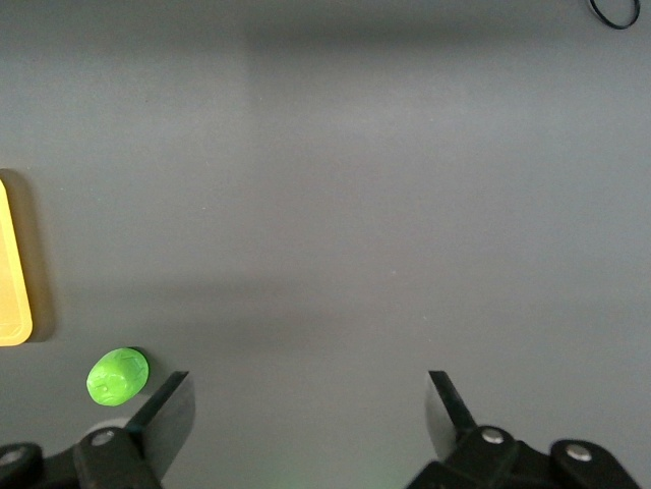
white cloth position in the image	not found
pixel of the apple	(117, 377)
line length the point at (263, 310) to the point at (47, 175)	37 cm
